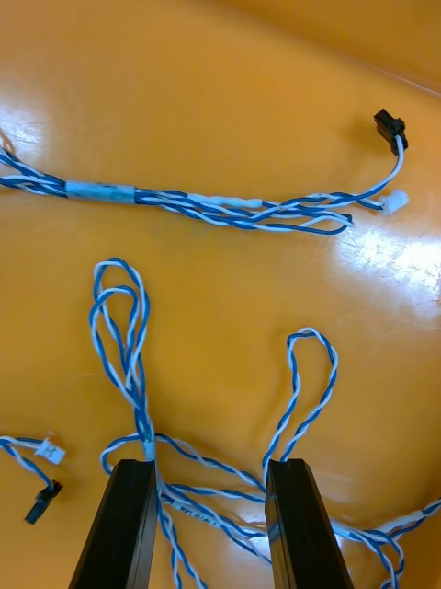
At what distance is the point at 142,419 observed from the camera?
0.119 m

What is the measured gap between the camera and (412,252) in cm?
11.8

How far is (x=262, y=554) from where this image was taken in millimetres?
135

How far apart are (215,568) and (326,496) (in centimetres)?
5.0

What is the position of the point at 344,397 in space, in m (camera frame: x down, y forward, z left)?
(0.036, 0.126, -0.046)

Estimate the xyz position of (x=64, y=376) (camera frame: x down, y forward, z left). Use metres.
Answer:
(0.027, 0.118, 0.048)

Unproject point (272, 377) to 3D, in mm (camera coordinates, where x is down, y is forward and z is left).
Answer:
(28, 123, -20)

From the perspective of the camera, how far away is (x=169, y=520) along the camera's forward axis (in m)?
0.129

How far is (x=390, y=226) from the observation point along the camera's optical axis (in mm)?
116

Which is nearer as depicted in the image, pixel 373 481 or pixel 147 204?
pixel 147 204

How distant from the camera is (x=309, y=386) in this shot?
4.87 inches

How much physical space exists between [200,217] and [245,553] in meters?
0.124

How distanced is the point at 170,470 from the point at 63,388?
0.152 feet

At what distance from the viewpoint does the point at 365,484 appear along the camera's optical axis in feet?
0.436

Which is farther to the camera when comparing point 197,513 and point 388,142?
point 197,513

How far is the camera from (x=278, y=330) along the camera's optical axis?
120 millimetres

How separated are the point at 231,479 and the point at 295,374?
0.045 metres

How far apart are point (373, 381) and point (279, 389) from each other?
33mm

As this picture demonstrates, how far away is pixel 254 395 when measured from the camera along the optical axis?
0.404ft

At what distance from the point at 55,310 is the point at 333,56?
0.114 meters

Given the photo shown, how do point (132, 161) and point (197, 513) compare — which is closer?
point (132, 161)
